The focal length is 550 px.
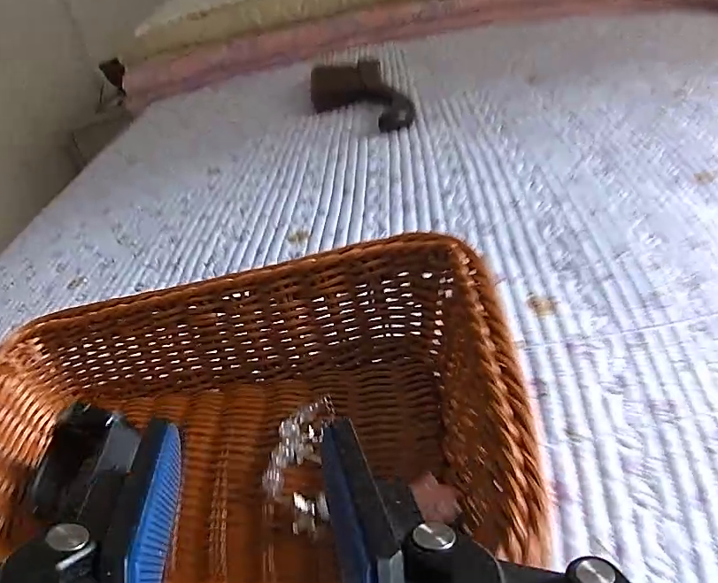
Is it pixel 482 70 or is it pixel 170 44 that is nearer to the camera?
pixel 482 70

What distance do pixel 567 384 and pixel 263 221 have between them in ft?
1.013

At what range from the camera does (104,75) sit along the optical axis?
1785 millimetres

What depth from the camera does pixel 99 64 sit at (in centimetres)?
176.4

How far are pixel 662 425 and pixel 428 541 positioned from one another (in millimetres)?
203

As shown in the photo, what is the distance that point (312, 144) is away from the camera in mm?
604

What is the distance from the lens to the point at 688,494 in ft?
0.644

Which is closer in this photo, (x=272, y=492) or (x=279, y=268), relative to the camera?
(x=272, y=492)

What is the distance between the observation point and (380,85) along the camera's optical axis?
674 mm

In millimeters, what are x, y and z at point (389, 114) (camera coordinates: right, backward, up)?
(38, -584, 195)

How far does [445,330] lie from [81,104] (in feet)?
6.216

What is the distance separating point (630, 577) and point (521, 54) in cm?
73.6

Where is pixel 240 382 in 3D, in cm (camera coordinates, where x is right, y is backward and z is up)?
(-6.6, -30.0, -5.2)

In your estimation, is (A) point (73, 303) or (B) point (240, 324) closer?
(B) point (240, 324)

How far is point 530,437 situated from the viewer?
0.170 m

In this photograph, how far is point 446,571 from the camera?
0.242 ft

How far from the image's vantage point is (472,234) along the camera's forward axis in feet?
1.272

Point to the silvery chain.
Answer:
(299, 476)
